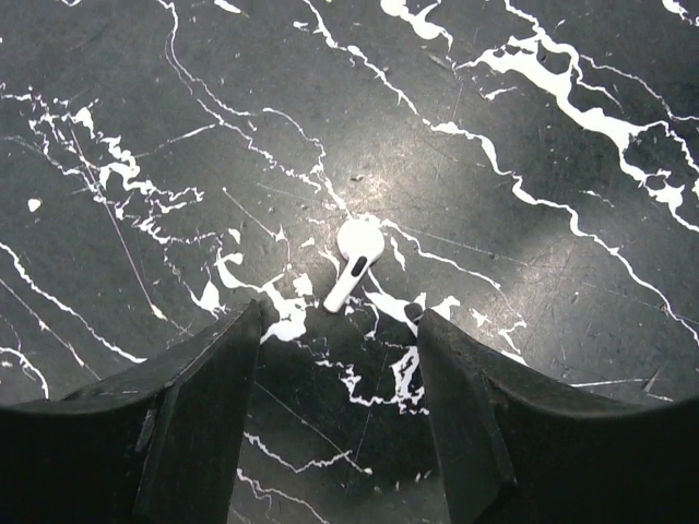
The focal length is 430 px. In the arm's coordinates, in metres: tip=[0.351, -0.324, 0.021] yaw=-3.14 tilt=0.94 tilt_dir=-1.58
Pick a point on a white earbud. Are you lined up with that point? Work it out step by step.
White earbud: pixel (360, 239)
Spot straight below the gripper: (336, 318)
Gap right in the picture ≈ 0.009 m
Gap up in the picture ≈ 0.028 m
Picture right, in the arm's axes = (cos(yaw), sin(yaw)) = (cos(-3.14), sin(-3.14)) = (-1.000, -0.002)
Picture up, in the arm's axes = (-sin(yaw), cos(yaw)) = (0.002, -1.000)
Move = gap right * picture right + gap up * picture up = 0.009 * (-1.000, -0.002) + 0.028 * (0.002, -1.000) = (-0.009, -0.028) m
Target = tip + move = (0.351, -0.324) + (-0.009, -0.028) = (0.342, -0.352) m
Distance to move = sqrt((-0.009)^2 + (-0.028)^2) = 0.029 m
Lined up (within 0.02 m)? 0.029 >= 0.02, so no
